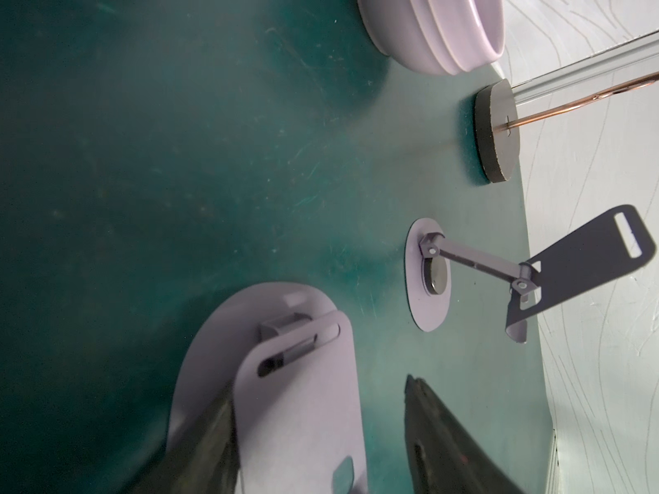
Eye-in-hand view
How far does the spot at <358, 344> sit from the spot at <624, 191>, in inches? A rough figure will do. Return JSON.
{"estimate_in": 27}
Verify: the spot at <420, 137> has smaller depth from the camera than the spot at <256, 464>. Return JSON.
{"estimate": false}
What's the camera depth reading for the spot at <358, 344>, in inches? A rough figure will do. Return JSON.
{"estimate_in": 6}
Is it more than 2 inches from the camera to the spot at <310, 470>? Return JSON.
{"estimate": true}
Ranking the spot at <149, 159> and the spot at <624, 191> by distance from the camera, which comes out farther? Return JSON.
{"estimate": "spot at <624, 191>"}
How far back from the lens is the spot at <98, 81>, in inches? A rough figure will do. Return JSON.
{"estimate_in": 3}
How far apart are the spot at <98, 81> and the spot at <256, 464> in real space, point to point, in inches? A rough figure will do. Return JSON.
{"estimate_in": 4}
